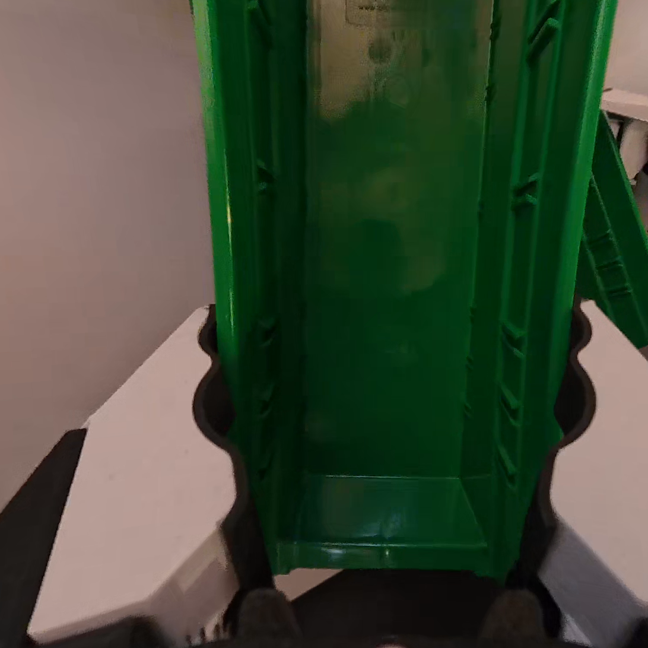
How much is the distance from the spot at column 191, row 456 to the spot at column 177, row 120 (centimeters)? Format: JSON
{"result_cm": 35.0}
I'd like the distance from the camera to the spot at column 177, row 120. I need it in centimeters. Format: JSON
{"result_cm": 37.9}
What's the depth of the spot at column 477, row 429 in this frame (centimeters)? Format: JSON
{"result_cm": 18.2}
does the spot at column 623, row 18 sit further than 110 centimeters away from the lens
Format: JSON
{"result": false}
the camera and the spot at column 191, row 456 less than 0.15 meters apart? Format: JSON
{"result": true}
